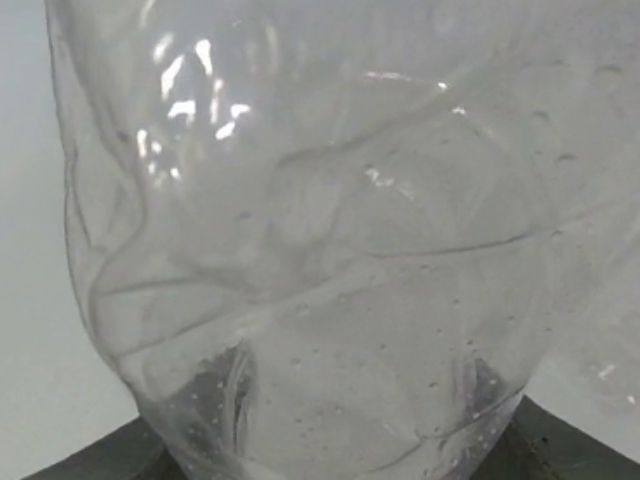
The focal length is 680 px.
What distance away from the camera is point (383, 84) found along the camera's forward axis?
0.382 m

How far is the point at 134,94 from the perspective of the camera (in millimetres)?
365

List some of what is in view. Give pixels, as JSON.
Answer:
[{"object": "clear ribbed bottle", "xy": [348, 218]}]

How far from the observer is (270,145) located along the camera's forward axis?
1.187 ft

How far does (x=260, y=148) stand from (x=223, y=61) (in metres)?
0.051

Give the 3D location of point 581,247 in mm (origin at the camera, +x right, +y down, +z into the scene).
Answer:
(153, 5, 390)

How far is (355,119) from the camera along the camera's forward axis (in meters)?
0.373

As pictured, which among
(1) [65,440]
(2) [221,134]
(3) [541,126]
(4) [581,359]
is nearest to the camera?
(1) [65,440]

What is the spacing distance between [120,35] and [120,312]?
14.8cm

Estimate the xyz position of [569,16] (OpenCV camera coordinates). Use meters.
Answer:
(0.164, -0.147, 0.449)

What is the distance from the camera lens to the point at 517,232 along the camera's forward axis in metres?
0.384

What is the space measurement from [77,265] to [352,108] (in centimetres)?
16.4

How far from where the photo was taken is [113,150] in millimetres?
363

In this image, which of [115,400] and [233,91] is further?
[233,91]

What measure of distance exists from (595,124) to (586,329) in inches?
5.89

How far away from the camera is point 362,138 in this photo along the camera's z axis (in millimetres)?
371

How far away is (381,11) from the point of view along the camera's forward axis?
393 mm

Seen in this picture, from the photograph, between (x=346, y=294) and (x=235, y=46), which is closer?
(x=346, y=294)
